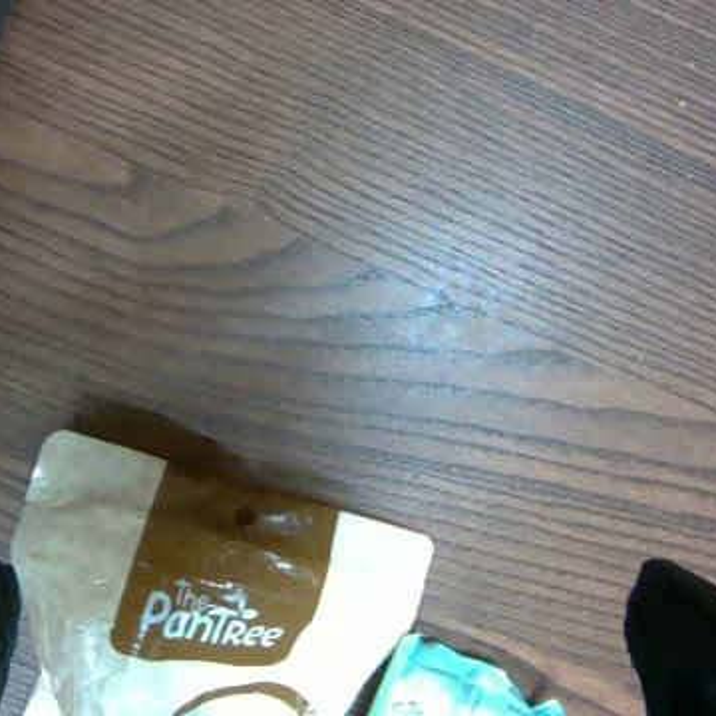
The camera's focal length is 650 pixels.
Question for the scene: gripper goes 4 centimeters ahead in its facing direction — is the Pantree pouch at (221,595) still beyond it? yes
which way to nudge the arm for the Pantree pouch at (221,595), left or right left
